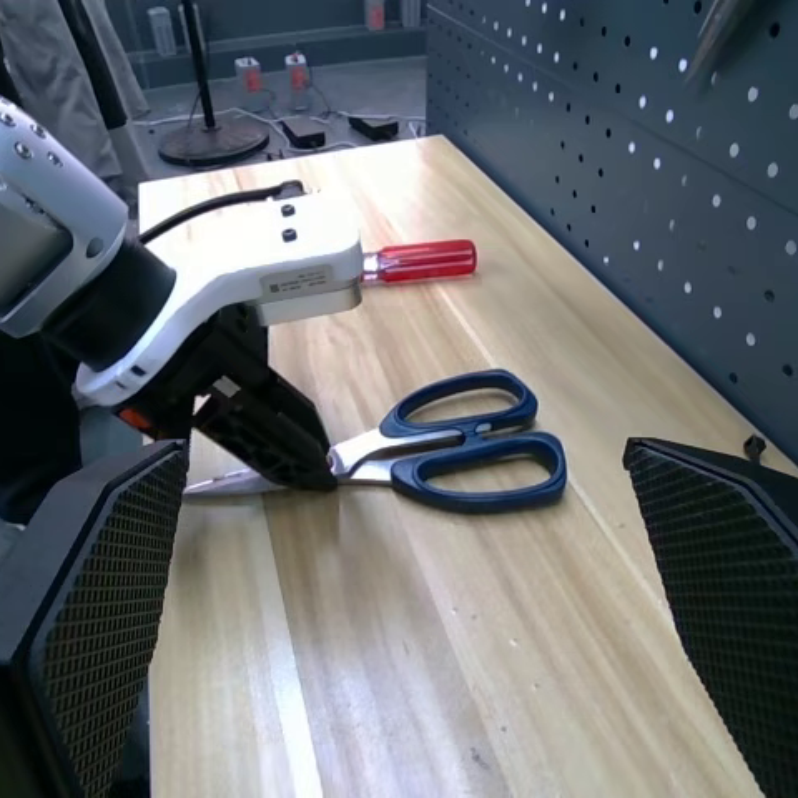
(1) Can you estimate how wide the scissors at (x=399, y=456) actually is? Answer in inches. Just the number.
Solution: 4.0
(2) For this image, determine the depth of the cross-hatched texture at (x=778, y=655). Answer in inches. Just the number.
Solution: 2.7
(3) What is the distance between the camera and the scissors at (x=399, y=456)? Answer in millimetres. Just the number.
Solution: 316
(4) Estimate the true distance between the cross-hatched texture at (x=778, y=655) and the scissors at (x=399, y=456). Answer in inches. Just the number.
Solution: 9.7
